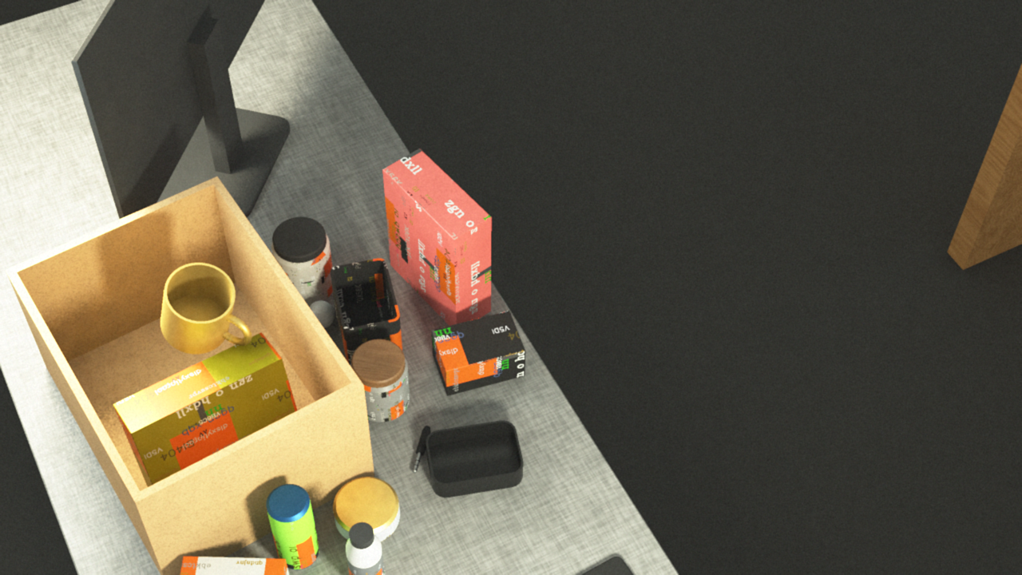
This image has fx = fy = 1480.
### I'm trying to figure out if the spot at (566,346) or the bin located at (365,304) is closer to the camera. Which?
bin located at (365,304)

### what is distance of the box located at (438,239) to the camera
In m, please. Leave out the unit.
1.99

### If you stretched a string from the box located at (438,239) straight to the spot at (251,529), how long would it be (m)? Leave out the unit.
0.45

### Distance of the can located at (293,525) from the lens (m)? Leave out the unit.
1.80

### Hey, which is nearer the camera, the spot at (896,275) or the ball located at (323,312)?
ball located at (323,312)

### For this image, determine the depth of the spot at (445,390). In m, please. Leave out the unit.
2.05

